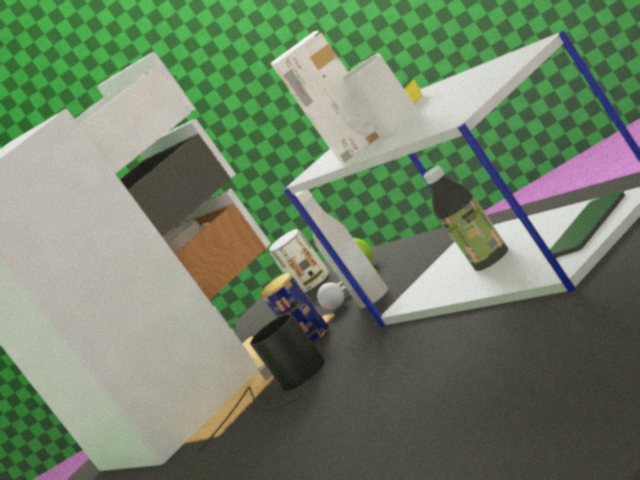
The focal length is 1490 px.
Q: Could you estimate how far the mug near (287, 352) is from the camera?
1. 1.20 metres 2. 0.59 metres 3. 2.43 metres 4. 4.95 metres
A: 3.
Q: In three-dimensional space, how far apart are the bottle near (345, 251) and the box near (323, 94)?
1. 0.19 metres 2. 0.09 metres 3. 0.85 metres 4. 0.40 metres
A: 4.
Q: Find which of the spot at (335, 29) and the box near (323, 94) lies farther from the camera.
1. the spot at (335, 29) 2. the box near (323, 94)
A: 1.
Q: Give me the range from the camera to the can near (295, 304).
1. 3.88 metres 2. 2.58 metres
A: 2.
